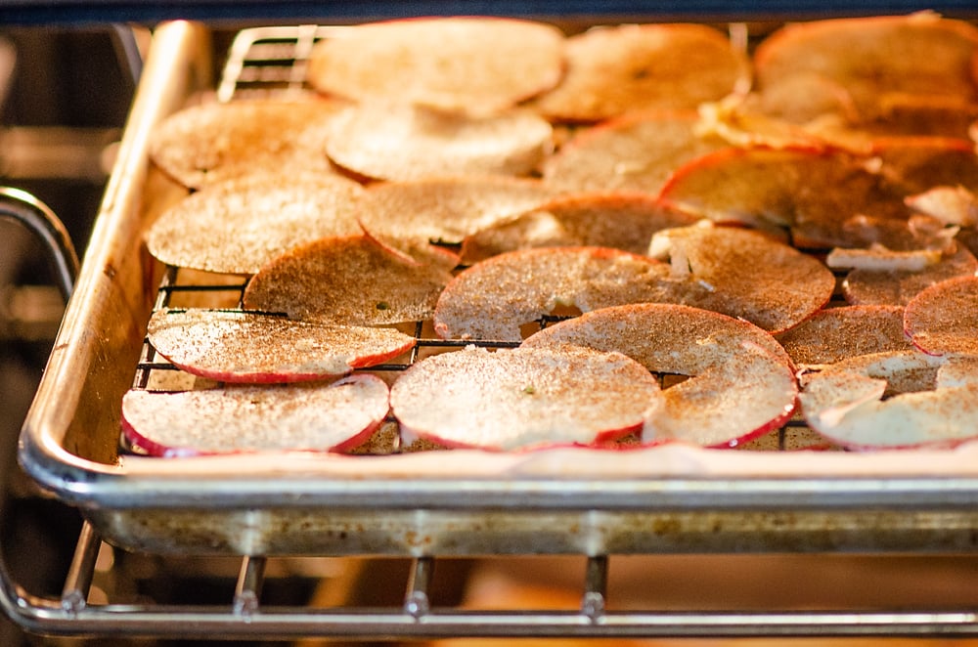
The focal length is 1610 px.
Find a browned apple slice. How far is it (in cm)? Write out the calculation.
Pixel: (523, 398)
Edges: (390, 400), (660, 394)
Span in pixels = sqrt((660 - 390)^2 + (400 - 394)^2) = 270 px
Actual span: about 7.0 cm
Distance from the camera = focal length * actual span / span in pixels = 1610 * 7.0 / 270 = 41.7 cm
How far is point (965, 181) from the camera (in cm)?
50.6
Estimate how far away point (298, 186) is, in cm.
50.9
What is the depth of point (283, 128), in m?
0.544
